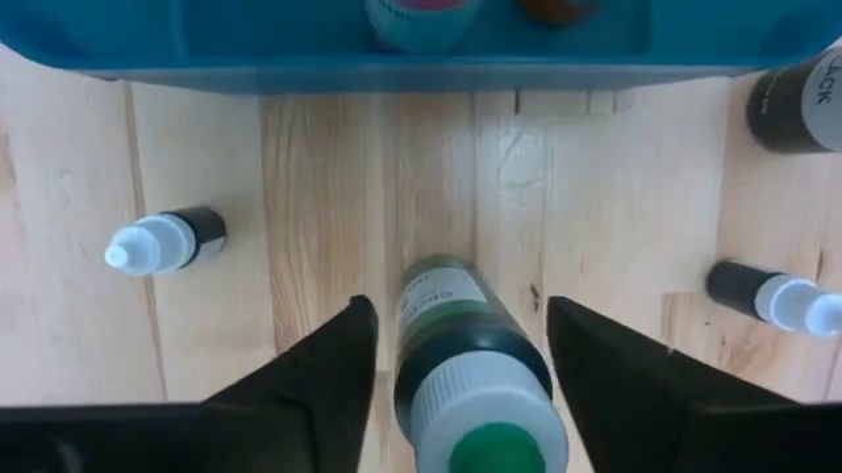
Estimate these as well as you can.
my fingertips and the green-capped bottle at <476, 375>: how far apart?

36 millimeters

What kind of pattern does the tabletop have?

Wood grain

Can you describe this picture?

A black gripper is positioned around a bottle on a light wooden surface, with other small bottles nearby and a blue tray at the top.

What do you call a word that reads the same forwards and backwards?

A palindrome

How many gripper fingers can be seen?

Two gripper fingers can be seen.

